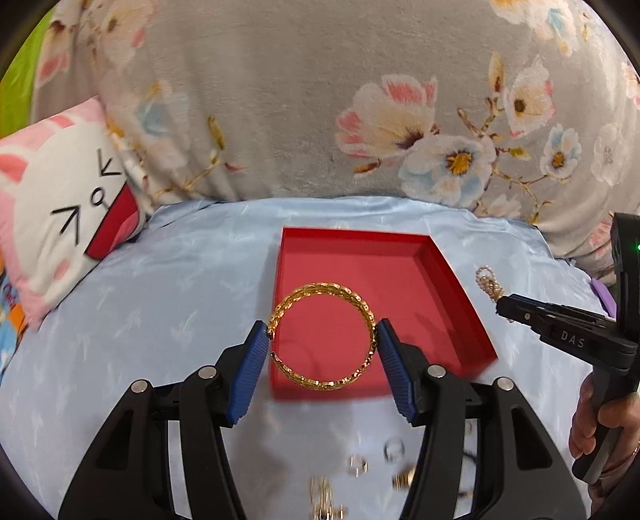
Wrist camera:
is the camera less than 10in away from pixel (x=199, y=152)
no
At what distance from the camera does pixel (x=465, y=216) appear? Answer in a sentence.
The camera is 19.4in from pixel (x=465, y=216).
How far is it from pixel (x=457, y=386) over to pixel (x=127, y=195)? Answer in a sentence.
I get 22.3in.
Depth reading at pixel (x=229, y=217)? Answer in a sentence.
It's 16.5in away.
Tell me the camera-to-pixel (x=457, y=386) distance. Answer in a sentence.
Pixel (x=457, y=386) sits about 2.4in away.
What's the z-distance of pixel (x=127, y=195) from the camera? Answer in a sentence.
It's about 14.8in away.
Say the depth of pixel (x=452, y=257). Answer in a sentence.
Pixel (x=452, y=257) sits about 15.9in away.
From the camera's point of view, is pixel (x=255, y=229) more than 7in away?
yes
